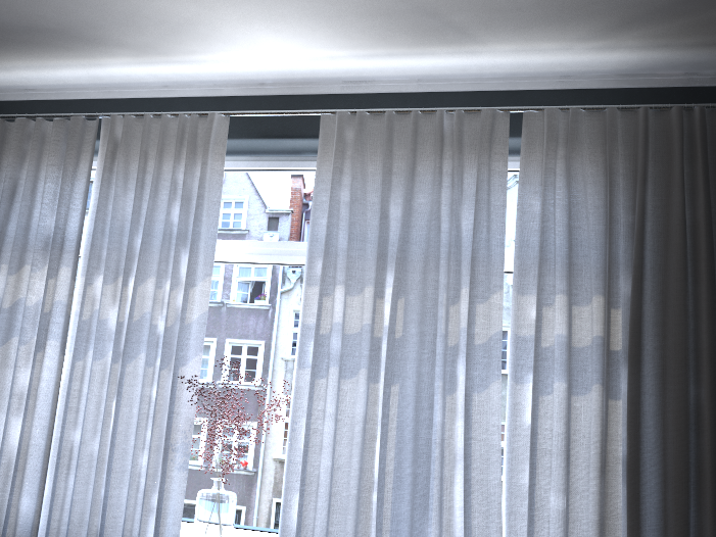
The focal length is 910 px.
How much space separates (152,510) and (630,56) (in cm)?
277

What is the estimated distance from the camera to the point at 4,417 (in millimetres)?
4145

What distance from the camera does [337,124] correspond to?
401cm

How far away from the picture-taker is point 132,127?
428cm

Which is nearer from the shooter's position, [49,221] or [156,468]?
[156,468]

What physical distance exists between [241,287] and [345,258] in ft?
2.38

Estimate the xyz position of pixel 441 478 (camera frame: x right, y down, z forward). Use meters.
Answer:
(0.32, 0.81, 3.58)

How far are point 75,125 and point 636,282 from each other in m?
2.67

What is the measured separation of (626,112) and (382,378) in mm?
1490

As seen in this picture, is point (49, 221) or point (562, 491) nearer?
point (562, 491)

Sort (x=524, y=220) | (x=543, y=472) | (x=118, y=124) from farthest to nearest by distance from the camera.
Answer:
(x=118, y=124) → (x=524, y=220) → (x=543, y=472)

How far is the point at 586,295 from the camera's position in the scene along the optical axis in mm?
3637

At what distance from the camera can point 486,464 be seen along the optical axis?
357 centimetres

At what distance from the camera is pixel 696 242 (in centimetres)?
362

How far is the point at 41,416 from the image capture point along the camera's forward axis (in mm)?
4100

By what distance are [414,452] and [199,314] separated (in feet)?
3.68

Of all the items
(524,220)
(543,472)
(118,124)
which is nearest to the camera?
(543,472)

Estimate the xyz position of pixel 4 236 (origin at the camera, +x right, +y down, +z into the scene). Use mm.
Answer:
(-1734, -157, 4344)

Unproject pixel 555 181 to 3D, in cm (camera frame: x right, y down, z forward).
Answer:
(81, -36, 378)

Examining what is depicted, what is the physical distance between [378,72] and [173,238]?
1.21m

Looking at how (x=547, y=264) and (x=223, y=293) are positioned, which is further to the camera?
(x=223, y=293)

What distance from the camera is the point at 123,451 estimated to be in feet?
12.9

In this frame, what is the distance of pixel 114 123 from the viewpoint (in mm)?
4268
